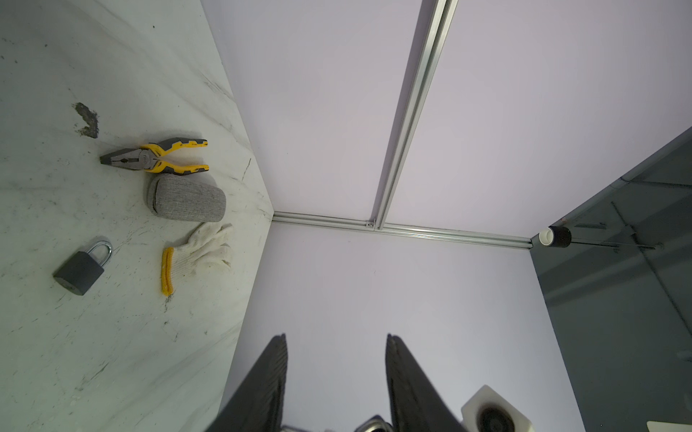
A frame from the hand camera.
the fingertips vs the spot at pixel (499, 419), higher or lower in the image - Higher
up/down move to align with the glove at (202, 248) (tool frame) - Down by 0.164 metres
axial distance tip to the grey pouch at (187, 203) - 0.261 metres
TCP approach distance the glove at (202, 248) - 0.307 metres
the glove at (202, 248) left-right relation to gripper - Left
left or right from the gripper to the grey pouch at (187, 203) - Left
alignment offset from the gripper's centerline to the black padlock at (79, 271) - Left by 0.252 metres and down by 0.067 metres
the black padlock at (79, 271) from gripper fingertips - 0.292 metres
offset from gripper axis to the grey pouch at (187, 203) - Left by 0.216 metres and down by 0.059 metres
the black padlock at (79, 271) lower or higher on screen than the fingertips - Higher
